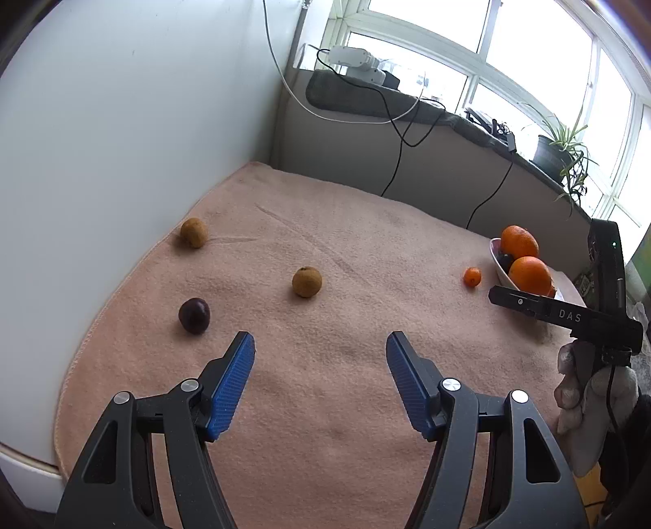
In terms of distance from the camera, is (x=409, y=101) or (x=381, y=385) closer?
(x=381, y=385)

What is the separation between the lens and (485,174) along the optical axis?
46.9 centimetres

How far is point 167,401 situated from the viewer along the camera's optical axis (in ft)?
0.208

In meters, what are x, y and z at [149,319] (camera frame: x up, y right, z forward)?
(-0.037, -0.128, 0.153)

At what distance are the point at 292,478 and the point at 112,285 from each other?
0.184 m

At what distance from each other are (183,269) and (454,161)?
0.556 metres

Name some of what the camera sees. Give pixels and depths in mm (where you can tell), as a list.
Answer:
- dark plum (194,315): 154 mm
- white wall (101,162)
- potted plant (558,154)

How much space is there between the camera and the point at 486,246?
389 mm

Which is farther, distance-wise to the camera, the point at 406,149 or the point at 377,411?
the point at 406,149

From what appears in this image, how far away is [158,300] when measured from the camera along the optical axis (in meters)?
0.167

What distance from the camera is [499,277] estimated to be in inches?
11.76

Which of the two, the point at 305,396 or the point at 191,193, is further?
the point at 191,193

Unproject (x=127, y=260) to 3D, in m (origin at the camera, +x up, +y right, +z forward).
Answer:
(0.008, -0.158, 0.161)

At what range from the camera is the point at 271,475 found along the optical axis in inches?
4.05

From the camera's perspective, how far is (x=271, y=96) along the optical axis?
1.251 feet

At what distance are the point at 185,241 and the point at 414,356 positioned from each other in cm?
22.4

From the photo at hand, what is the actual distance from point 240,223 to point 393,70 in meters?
1.257

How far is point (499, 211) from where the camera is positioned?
519mm
